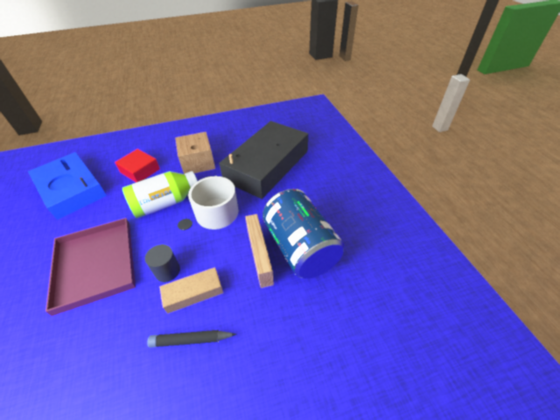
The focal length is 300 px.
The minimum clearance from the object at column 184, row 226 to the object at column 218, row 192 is 0.3in.
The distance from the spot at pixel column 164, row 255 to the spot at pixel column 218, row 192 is 6.0in.
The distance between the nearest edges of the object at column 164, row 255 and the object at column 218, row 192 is 2.8in.
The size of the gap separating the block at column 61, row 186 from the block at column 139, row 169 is 1.7in.
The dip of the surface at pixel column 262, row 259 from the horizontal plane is 0 degrees.
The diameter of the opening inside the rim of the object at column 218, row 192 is 2.5in.
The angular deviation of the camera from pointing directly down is 42 degrees.
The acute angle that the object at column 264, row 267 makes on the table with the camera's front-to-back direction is 13 degrees.
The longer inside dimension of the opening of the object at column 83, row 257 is 4.8in.
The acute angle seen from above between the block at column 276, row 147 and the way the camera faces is 34 degrees.
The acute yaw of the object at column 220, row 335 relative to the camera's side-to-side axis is 4 degrees.
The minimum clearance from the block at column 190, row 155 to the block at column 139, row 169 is 1.7in.
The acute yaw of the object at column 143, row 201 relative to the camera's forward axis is 62 degrees.
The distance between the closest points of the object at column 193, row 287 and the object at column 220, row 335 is 1.1in.
